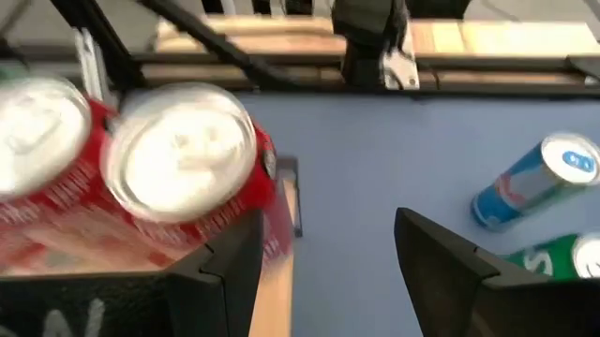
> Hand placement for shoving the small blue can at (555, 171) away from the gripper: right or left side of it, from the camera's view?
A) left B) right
A
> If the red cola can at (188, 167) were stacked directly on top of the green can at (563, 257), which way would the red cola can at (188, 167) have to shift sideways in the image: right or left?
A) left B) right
B
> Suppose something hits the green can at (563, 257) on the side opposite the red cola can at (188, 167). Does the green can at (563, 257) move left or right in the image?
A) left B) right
A
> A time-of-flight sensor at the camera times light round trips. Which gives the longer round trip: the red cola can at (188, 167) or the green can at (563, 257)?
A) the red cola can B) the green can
B
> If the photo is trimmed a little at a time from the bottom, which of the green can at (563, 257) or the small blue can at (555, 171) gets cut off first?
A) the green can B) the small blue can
A
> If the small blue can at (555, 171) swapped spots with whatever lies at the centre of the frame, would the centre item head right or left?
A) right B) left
A
